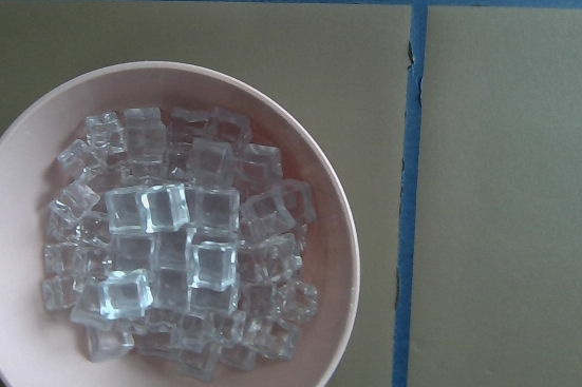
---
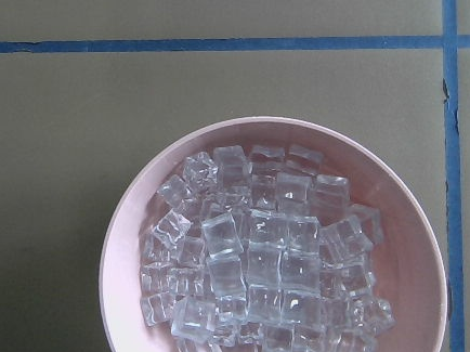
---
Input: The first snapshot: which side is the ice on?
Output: left
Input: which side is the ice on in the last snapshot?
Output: left
